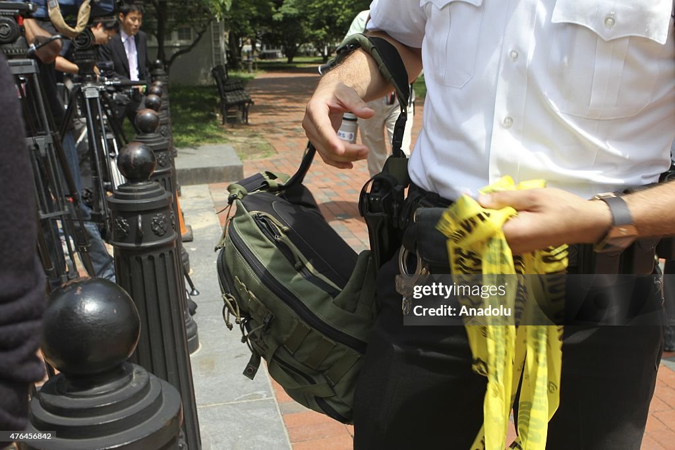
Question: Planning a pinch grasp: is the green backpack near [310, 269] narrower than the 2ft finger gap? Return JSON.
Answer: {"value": true}

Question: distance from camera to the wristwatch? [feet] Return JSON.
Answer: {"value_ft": 4.8}

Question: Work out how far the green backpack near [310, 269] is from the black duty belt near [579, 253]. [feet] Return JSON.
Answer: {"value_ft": 1.6}

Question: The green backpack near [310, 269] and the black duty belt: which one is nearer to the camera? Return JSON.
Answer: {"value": "black duty belt"}

